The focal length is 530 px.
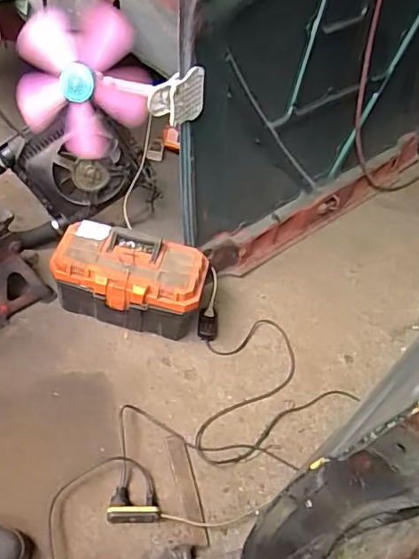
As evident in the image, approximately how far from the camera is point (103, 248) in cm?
139.9

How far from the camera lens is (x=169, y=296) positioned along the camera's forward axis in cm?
133.0

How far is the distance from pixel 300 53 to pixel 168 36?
38.2 centimetres

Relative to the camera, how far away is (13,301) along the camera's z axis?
4.654 feet

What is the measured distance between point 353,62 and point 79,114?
91.2 centimetres

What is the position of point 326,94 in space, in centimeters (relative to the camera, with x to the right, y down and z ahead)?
(35.4, -56.7, 171.0)

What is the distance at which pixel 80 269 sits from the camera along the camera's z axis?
4.360 feet

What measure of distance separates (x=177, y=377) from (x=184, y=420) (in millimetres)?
125

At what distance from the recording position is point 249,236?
65.41 inches

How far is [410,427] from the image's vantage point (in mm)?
323

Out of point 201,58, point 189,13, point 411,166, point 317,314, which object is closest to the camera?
point 189,13

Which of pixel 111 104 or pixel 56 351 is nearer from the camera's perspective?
pixel 111 104

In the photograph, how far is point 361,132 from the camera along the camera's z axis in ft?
6.41

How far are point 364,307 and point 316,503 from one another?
52.92 inches

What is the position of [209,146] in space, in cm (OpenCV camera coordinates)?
(-0.3, -36.3, 148.3)

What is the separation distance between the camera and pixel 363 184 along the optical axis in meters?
2.06

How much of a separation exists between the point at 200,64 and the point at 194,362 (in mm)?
742

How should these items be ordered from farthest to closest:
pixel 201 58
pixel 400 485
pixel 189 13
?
pixel 201 58, pixel 189 13, pixel 400 485

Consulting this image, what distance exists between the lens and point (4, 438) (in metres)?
1.20

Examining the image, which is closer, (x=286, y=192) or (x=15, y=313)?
(x=15, y=313)

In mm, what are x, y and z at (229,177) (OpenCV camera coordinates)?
(55, -301, 1601)

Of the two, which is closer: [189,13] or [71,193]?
[189,13]

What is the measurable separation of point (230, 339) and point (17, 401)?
603 mm
